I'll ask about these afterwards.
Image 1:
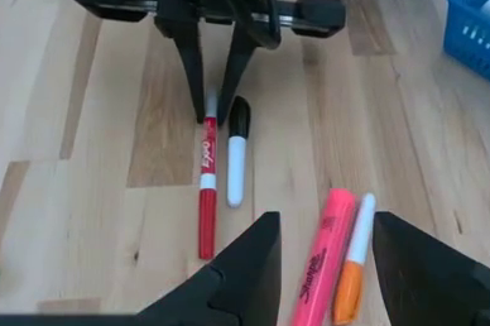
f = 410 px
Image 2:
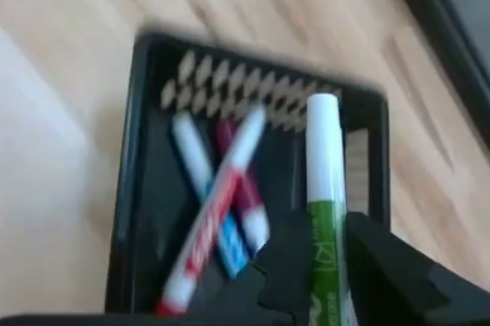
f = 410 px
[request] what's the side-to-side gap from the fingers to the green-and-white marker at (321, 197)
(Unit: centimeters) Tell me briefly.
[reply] Should be 0.2 centimetres to the left.
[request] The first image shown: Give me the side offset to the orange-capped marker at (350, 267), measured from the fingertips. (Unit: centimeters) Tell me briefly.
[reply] 2.7 centimetres to the right, approximately.
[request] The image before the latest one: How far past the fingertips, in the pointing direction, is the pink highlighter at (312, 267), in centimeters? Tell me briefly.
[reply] Estimated 11.1 centimetres.
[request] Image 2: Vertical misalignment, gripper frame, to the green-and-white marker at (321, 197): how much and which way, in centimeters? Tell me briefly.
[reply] 1.0 centimetres up.
